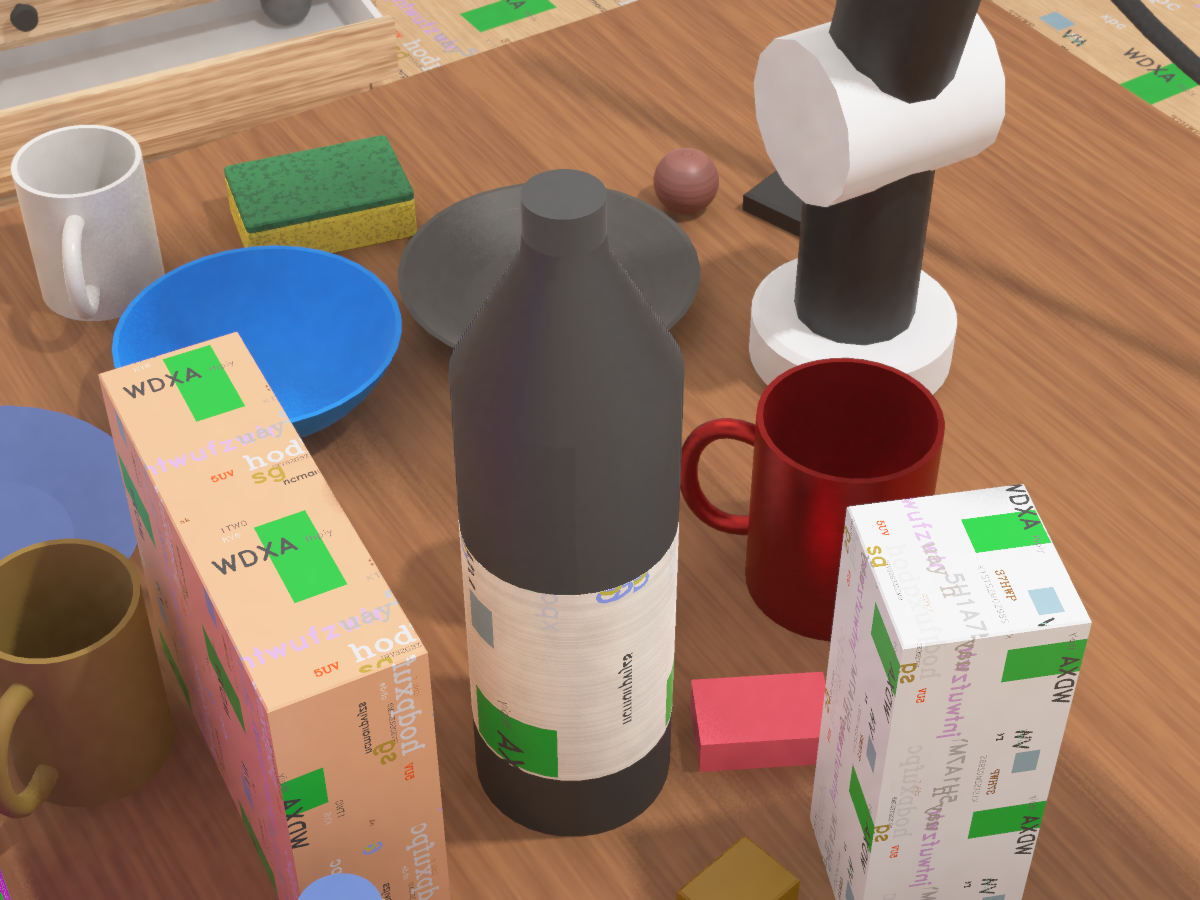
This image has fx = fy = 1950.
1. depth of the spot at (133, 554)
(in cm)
97.9
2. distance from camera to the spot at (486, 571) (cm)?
75.8
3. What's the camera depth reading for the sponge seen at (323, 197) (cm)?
114.7
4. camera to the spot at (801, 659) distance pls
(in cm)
92.8
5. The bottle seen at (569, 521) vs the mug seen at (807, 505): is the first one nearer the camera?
Yes.
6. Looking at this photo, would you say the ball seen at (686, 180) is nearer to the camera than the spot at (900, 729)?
No.
